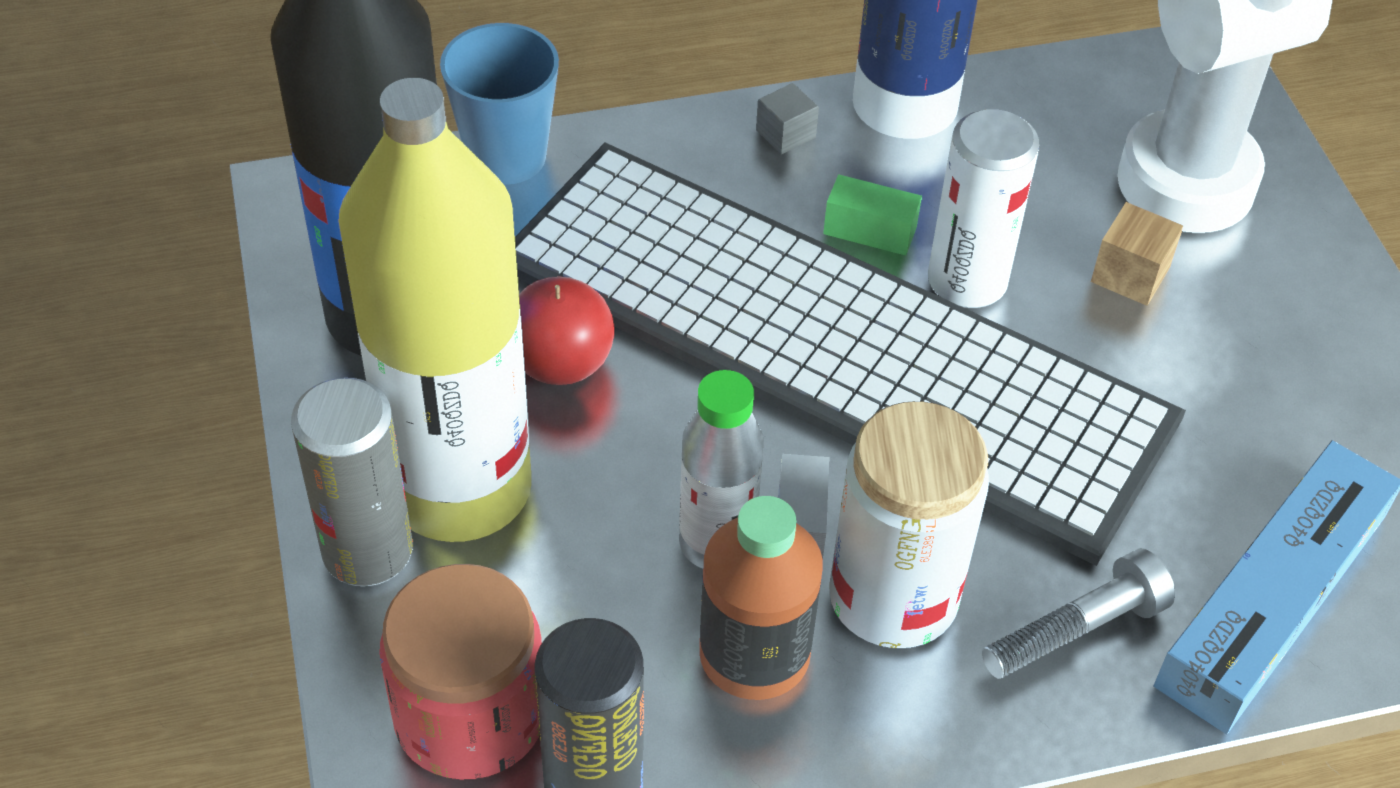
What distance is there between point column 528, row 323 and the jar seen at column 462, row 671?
around 0.269 m

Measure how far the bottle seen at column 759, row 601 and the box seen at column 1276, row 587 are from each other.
around 0.306 m

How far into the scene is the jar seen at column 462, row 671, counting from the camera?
around 0.963 m

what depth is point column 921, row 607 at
around 1.049 m

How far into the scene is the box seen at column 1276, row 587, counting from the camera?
around 1.075 m

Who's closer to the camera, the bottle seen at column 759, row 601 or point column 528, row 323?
the bottle seen at column 759, row 601

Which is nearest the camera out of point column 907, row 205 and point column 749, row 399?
point column 749, row 399

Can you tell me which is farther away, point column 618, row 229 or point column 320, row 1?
point column 618, row 229

